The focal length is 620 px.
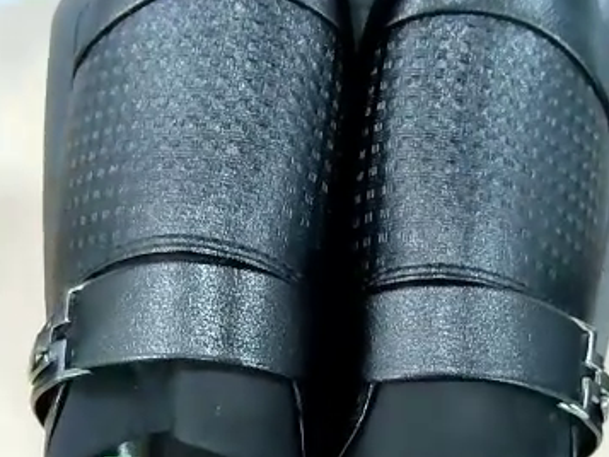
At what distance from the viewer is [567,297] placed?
0.128 meters

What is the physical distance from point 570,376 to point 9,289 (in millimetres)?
280

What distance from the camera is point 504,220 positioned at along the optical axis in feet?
0.421

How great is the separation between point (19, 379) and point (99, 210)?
20.9cm

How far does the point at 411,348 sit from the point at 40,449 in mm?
254

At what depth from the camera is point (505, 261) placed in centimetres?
12.3

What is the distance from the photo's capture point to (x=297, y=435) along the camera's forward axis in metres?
0.119

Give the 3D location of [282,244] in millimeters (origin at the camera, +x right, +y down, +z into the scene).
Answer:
(-5, 3, 128)

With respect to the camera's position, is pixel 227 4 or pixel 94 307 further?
pixel 227 4

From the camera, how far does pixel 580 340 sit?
12.3cm

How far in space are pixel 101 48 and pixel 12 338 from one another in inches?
8.22

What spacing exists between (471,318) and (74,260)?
0.279ft

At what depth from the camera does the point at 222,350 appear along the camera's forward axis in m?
0.114

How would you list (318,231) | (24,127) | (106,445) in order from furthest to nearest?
(24,127)
(318,231)
(106,445)

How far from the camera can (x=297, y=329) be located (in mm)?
124

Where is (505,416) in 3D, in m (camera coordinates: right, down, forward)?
(0.039, 0.036, 0.112)

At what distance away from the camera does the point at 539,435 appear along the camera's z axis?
0.112 m

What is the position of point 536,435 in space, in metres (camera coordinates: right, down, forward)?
(0.046, 0.041, 0.112)

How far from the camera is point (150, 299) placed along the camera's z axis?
4.62 inches

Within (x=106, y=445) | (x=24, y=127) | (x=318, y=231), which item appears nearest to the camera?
(x=106, y=445)

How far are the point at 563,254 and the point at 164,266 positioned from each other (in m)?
0.087

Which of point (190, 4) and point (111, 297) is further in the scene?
point (190, 4)

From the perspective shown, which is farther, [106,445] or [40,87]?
[40,87]
